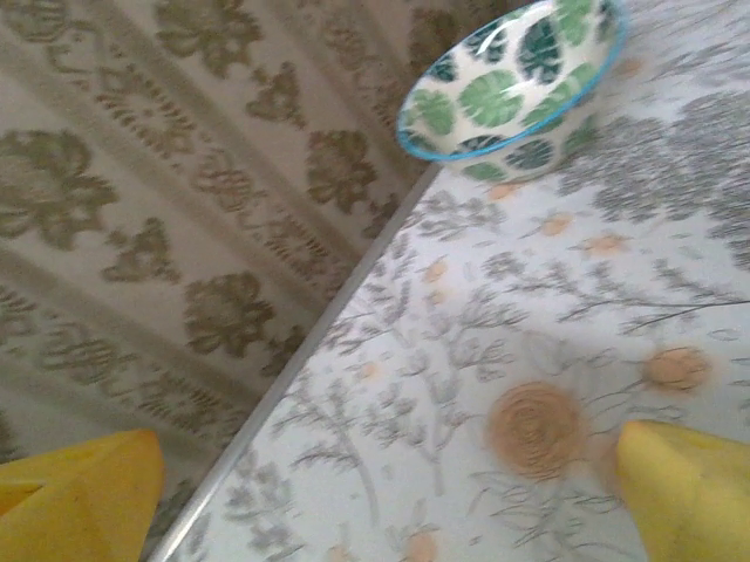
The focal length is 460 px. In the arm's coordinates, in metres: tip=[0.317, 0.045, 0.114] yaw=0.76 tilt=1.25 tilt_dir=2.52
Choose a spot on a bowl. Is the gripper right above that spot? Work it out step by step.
Bowl: at (506, 105)
Spot straight below the gripper: (535, 548)
Error right in the image ≈ 0.046 m (as if seen from straight overhead; perspective puts the point's pixel left of the landing spot)
Error up in the image ≈ 0.239 m
Image right, in the arm's axes = (cos(yaw), sin(yaw)) = (cos(0.76), sin(0.76)) = (0.725, 0.689)
Image up, in the arm's axes = (-sin(yaw), cos(yaw)) = (-0.689, 0.725)
Move = error right × image right + error up × image up = 0.046 × (0.725, 0.689) + 0.239 × (-0.689, 0.725) = (-0.131, 0.205) m
Target = tip + move = (0.317, 0.045) + (-0.131, 0.205) = (0.186, 0.250) m
Length of the move = √((-0.131)² + 0.205²) = 0.243 m
Lined up (within 0.02 m)? 0.243 ≥ 0.02, so no
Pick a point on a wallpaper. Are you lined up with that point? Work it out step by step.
Wallpaper: at (204, 166)
Spot straight below the gripper: (535, 548)
Error right in the image ≈ -0.136 m
Error up in the image ≈ 0.219 m
Image right, in the arm's axes = (cos(yaw), sin(yaw)) = (cos(0.76), sin(0.76)) = (0.725, 0.689)
Image up, in the arm's axes = (-sin(yaw), cos(yaw)) = (-0.689, 0.725)
Move = error right × image right + error up × image up = -0.136 × (0.725, 0.689) + 0.219 × (-0.689, 0.725) = (-0.249, 0.065) m
Target = tip + move = (0.317, 0.045) + (-0.249, 0.065) = (0.068, 0.110) m
Length of the move = √((-0.249)² + 0.065²) = 0.257 m
Lined up (within 0.02 m)? 0.257 ≥ 0.02, so no
